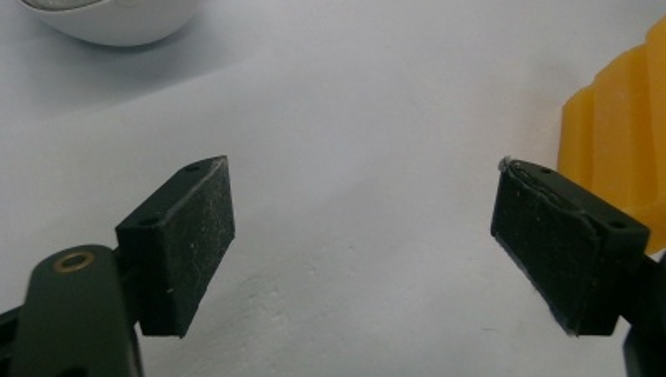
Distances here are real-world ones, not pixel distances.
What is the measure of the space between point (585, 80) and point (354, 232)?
199 mm

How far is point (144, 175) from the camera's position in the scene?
158 mm

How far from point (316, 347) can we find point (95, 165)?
0.120 meters

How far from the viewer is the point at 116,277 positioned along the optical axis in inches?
2.60

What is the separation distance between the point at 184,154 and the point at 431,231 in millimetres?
119

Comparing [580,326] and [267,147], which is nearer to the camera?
[580,326]

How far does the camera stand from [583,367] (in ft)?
0.497

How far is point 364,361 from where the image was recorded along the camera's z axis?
0.138 m

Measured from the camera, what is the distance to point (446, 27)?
0.784ft

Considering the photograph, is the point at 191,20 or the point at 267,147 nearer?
the point at 267,147

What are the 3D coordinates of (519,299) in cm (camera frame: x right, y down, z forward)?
(8.4, 5.0, 16.1)

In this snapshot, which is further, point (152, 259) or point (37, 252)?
point (37, 252)

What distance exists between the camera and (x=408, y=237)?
0.165m

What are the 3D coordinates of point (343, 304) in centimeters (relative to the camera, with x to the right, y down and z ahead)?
(0.4, 4.7, 14.7)

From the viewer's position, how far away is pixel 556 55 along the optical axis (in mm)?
245

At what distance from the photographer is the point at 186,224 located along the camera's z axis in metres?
0.080
